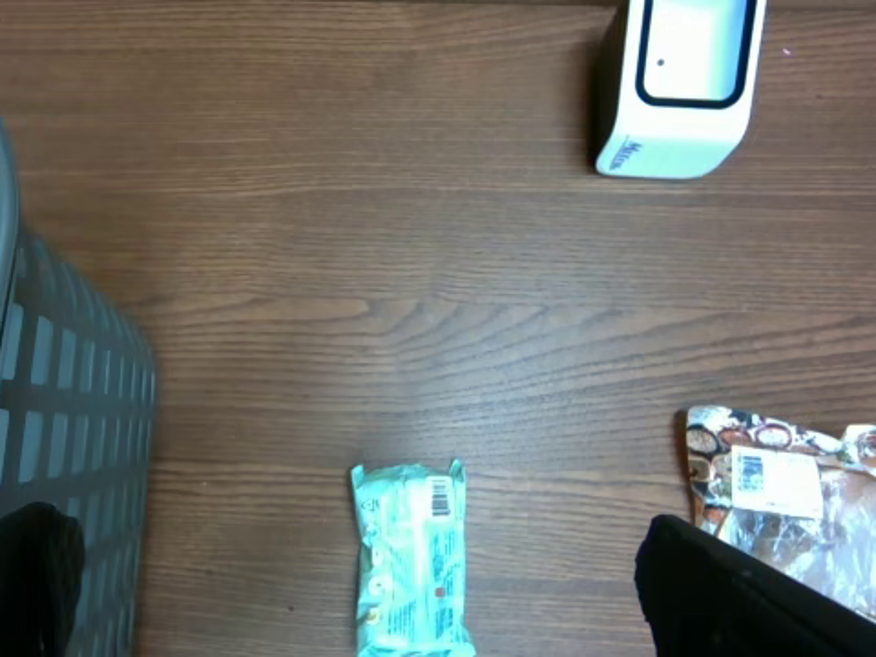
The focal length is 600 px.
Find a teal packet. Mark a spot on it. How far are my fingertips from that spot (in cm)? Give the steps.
Where the fingertips would meet: at (349, 541), depth ≈ 9.5 cm
Teal packet: at (407, 495), depth ≈ 39.4 cm
Forward = object depth − fingertip depth = 39.4 − 9.5 = 29.9 cm
Right of the fingertips ≈ 3.6 cm
Down from the fingertips ≈ 7.5 cm
Straight-line distance = √(forward² + right² + down²) = √(29.9² + 3.6² + 7.5²) = 31.0 cm
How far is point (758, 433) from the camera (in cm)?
41.5
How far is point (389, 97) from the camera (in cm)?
46.9
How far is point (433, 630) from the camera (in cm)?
37.0
